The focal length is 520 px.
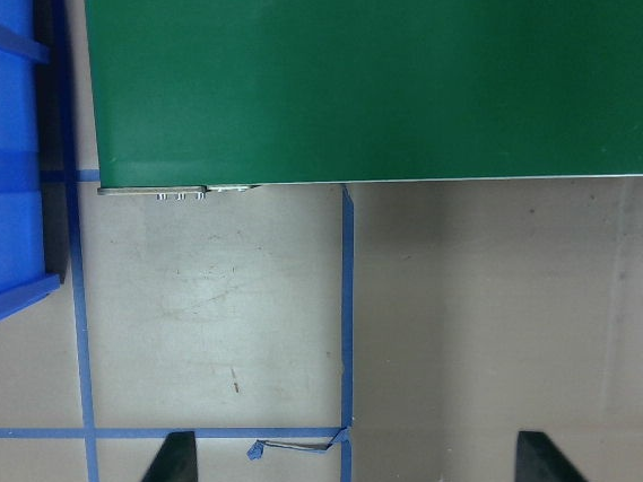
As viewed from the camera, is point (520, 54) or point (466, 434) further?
point (466, 434)

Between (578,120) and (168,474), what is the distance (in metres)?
0.374

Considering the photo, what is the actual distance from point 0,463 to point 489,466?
1.552 feet

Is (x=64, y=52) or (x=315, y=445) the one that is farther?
(x=315, y=445)

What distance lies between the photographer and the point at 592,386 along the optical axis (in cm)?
48.5

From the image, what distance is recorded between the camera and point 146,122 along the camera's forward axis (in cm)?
38.3

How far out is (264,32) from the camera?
1.231 feet

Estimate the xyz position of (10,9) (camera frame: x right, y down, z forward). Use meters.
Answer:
(-0.238, -0.177, 0.401)

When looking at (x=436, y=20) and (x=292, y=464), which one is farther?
(x=292, y=464)

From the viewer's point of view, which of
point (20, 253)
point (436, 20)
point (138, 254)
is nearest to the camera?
point (436, 20)

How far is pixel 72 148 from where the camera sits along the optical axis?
1.506 ft

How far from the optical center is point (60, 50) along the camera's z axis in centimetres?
44.7

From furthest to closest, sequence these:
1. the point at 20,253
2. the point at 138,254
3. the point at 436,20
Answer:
1. the point at 138,254
2. the point at 20,253
3. the point at 436,20

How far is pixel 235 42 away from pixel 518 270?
12.09 inches

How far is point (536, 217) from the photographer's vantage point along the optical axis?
1.521ft

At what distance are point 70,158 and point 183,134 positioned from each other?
14.1 centimetres

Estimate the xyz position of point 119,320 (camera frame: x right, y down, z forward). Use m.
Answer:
(-0.186, 0.073, 0.481)

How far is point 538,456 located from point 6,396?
514mm

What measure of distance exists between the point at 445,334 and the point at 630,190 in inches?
8.09

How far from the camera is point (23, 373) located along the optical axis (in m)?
0.488

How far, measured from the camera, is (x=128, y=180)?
0.390m

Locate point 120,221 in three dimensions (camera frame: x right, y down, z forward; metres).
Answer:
(-0.180, -0.017, 0.468)

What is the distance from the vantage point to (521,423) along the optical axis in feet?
1.611
